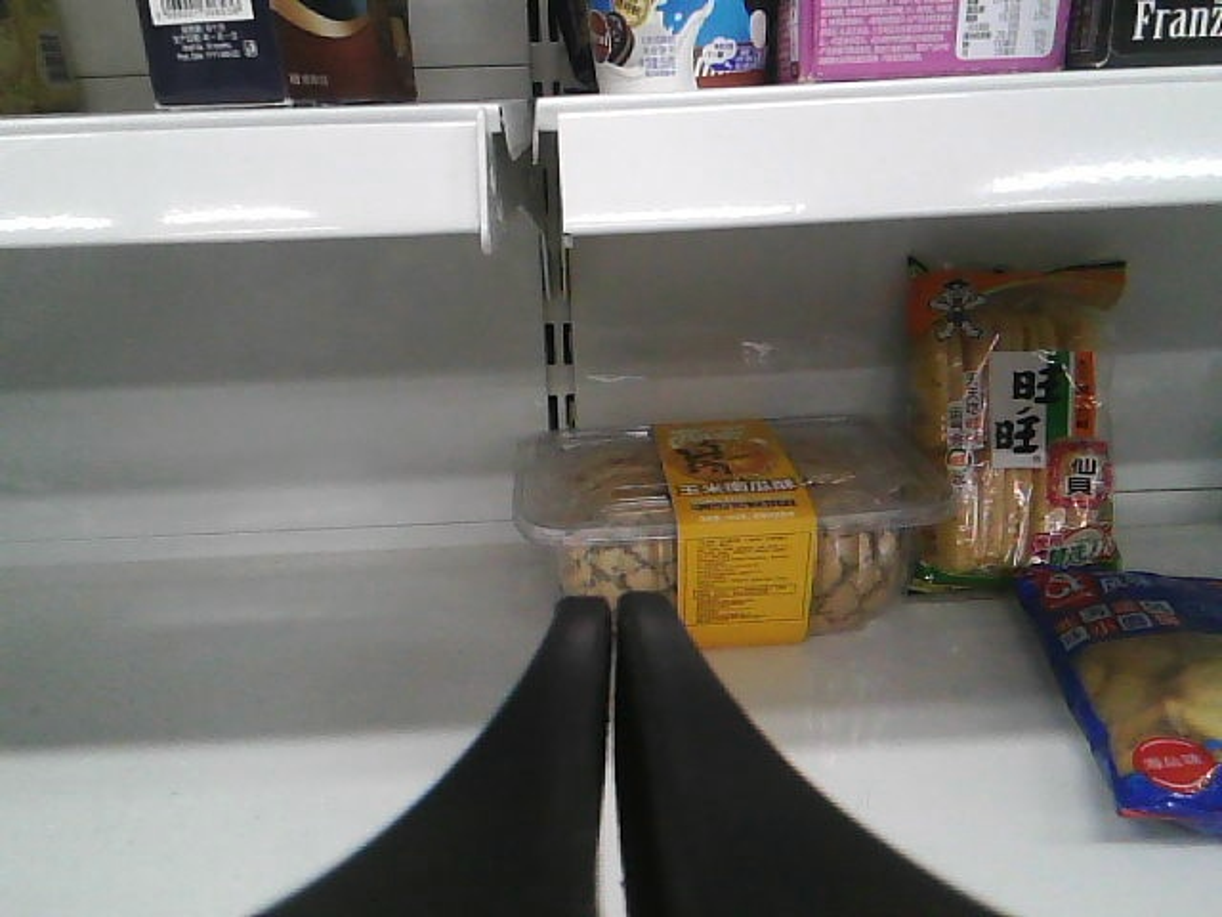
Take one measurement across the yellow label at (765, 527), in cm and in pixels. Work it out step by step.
True span ≈ 7.1 cm
Edges: (678, 539), (815, 521)
Span in the image = √((815 − 678)² + (539 − 521)²) = 138 px
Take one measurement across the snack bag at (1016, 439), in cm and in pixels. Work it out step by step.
True span ≈ 18.0 cm
Edges: (1015, 273), (1018, 569)
Span in the image = √((1018 − 1015)² + (569 − 273)²) = 296 px
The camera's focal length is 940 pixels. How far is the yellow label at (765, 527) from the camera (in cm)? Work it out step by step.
Depth = focal length × true span ÷ span in the image = 940 × 7.1 ÷ 138 = 48.4 cm
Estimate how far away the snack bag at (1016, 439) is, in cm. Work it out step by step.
Depth = focal length × true span ÷ span in the image = 940 × 18.0 ÷ 296 = 57.2 cm
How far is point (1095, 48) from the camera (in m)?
0.278
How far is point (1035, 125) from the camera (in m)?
0.215
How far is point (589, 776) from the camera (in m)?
0.077
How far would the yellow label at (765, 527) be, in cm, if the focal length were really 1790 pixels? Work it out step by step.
Depth = focal length × true span ÷ span in the image = 1790 × 7.1 ÷ 138 = 92.1 cm
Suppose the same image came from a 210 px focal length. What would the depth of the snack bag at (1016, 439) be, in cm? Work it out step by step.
Depth = focal length × true span ÷ span in the image = 210 × 18.0 ÷ 296 = 12.8 cm
